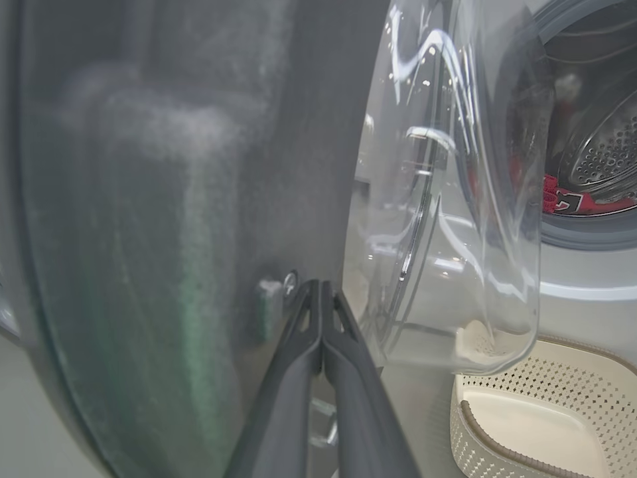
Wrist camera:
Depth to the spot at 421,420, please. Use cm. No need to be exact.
Estimated at 51 cm.

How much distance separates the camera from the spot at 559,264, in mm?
Looks like 457 mm.

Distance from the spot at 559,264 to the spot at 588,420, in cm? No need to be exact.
They're about 25 cm apart.

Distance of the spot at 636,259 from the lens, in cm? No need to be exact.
Looks like 41 cm.

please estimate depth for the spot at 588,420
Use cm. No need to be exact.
Maybe 49 cm.

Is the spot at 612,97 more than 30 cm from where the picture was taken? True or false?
true

